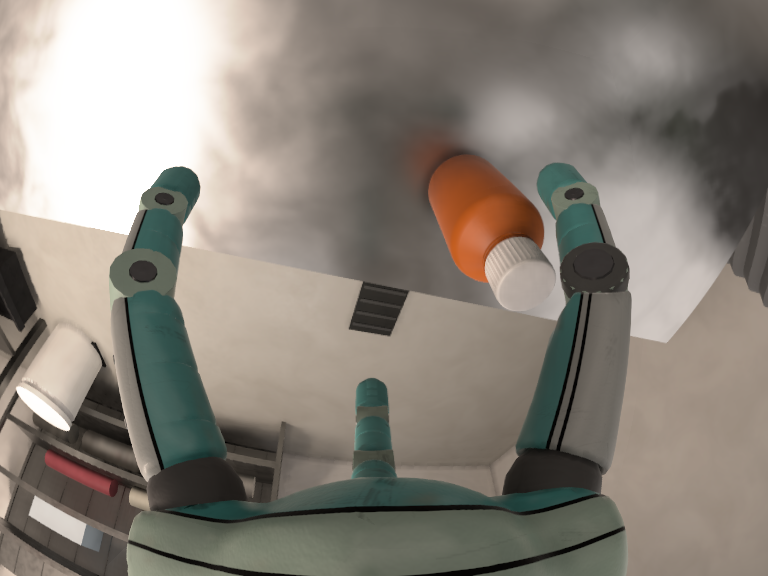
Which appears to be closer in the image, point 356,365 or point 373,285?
point 373,285

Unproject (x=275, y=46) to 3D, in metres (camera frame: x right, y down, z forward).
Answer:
(-0.055, -0.122, 0.130)

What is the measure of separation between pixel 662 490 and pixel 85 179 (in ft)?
7.441

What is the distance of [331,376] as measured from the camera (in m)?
1.743

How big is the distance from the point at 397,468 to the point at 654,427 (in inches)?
79.53

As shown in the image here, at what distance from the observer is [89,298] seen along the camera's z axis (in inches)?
52.66

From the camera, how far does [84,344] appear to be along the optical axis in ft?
4.839

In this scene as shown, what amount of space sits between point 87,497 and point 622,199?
119.99 inches

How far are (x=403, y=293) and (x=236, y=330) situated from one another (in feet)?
2.729

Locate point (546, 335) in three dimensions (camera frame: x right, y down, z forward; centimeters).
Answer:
(87.7, 25.6, 163.4)

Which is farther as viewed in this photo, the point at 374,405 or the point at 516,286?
the point at 374,405

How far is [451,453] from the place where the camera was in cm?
249.2

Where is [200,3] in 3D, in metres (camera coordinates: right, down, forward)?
(-0.095, -0.148, 0.108)

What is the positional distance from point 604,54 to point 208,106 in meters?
0.228

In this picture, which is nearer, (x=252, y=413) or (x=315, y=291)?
(x=315, y=291)

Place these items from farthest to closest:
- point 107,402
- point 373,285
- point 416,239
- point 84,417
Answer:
point 107,402 → point 84,417 → point 373,285 → point 416,239

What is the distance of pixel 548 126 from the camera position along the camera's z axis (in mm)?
161

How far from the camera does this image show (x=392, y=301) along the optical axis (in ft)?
4.664

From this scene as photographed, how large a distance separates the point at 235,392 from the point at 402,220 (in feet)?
6.563

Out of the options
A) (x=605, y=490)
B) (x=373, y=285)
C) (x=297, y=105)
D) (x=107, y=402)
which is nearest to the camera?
(x=297, y=105)

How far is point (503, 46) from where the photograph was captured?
0.134m

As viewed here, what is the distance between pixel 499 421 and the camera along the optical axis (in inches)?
86.38

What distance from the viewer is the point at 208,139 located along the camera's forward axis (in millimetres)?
157
